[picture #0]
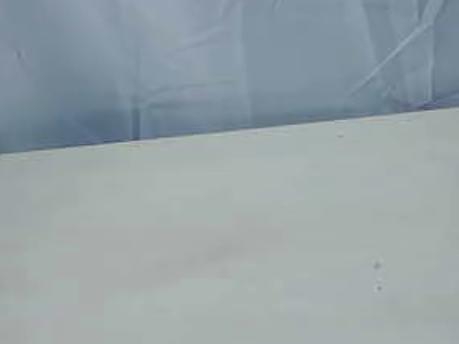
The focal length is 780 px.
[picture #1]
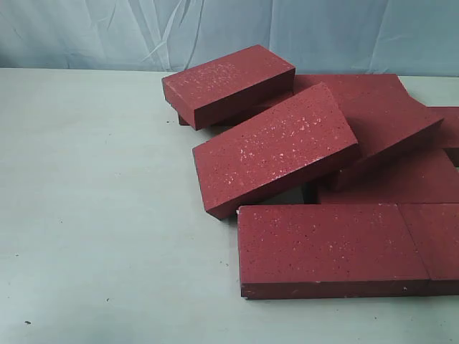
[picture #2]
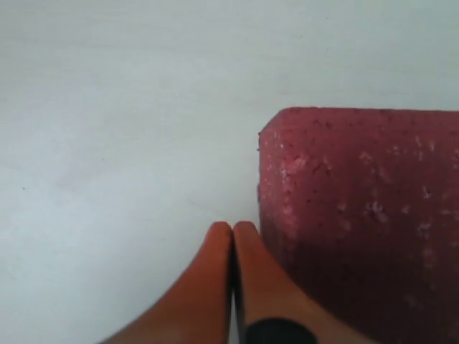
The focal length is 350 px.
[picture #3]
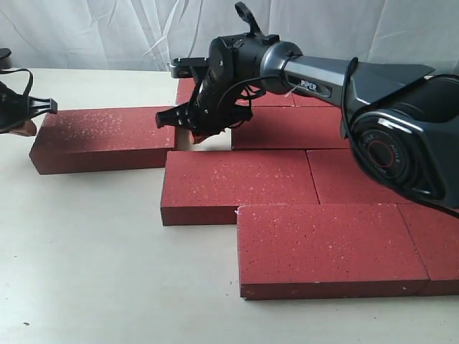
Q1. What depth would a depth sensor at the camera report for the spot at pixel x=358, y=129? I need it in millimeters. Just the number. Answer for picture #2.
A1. 108

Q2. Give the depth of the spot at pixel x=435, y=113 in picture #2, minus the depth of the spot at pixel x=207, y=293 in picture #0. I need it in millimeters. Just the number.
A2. -377

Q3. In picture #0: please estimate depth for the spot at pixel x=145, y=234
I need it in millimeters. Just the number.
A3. 564

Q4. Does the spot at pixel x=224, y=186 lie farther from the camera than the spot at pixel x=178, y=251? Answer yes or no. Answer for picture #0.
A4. Yes

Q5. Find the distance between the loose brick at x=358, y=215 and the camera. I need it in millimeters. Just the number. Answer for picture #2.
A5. 103

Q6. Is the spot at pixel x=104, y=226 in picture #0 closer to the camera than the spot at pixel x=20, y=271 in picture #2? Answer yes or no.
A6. No

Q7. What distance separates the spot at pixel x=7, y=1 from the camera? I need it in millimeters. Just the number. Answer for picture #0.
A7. 695

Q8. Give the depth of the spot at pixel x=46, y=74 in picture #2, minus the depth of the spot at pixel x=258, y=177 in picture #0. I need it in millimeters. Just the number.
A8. -461

